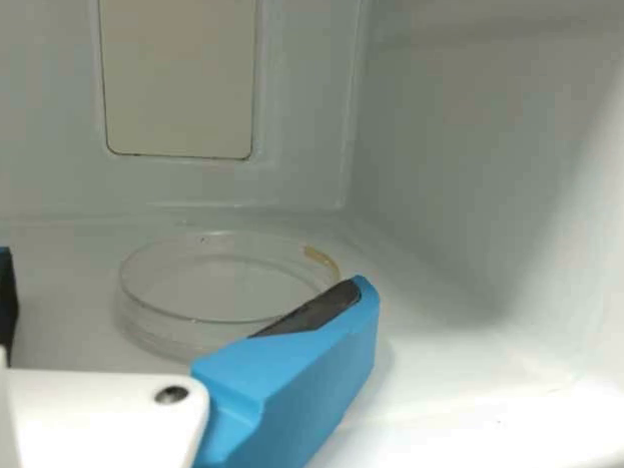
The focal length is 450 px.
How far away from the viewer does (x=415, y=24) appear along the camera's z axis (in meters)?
0.27

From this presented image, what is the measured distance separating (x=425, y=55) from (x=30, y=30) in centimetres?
22.5

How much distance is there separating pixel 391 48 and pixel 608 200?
0.589 feet

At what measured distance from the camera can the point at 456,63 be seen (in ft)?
0.78

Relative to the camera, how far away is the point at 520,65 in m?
0.20

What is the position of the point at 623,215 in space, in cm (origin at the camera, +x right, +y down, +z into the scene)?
(10.7, -0.6, 15.5)

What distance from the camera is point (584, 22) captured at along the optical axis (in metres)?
0.17

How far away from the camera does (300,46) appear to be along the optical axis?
1.021 ft

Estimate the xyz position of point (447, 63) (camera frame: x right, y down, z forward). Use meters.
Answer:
(0.072, -0.091, 0.243)

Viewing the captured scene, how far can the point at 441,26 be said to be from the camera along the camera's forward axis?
248 mm

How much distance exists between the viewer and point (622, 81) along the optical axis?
0.15 meters

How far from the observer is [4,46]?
0.837 ft

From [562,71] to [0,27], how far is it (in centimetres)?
28.7
